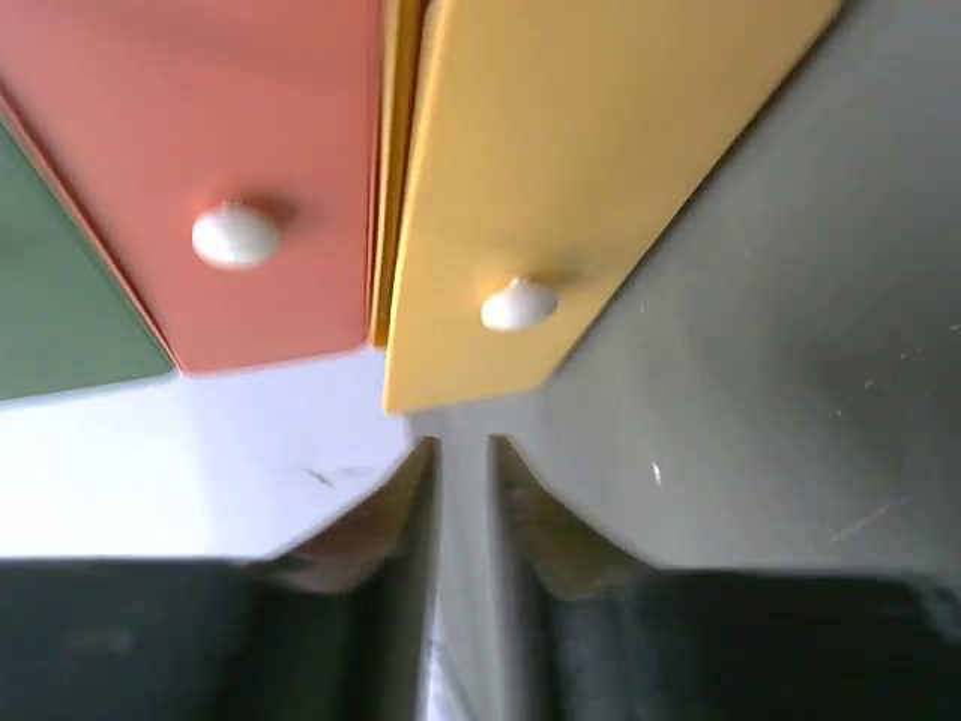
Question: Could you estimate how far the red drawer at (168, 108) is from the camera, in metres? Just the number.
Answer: 0.123

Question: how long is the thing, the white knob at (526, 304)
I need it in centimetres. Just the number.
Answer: 2.0

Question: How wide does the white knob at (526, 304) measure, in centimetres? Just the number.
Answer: 1.3

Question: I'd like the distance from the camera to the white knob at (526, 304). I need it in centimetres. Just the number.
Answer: 16.0

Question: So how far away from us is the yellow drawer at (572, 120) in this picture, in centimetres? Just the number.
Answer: 10.9

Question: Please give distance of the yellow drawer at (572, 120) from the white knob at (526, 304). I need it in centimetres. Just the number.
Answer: 5.9

